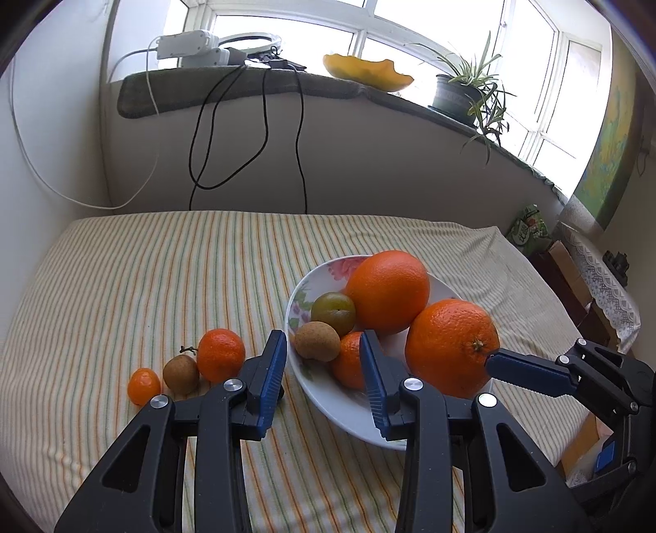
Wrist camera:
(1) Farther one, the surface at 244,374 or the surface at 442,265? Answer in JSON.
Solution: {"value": "surface at 442,265"}
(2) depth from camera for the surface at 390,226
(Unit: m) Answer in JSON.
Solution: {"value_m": 0.363}
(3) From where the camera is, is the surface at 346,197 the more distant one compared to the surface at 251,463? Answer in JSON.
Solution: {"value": true}
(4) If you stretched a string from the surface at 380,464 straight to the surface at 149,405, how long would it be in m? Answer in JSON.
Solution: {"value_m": 0.144}
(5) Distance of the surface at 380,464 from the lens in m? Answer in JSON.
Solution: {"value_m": 0.128}
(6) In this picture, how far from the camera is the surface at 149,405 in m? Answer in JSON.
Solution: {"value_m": 0.060}
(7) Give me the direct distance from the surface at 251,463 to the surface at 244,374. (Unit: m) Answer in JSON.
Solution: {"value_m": 0.084}
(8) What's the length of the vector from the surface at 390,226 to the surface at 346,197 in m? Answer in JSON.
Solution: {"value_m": 0.173}
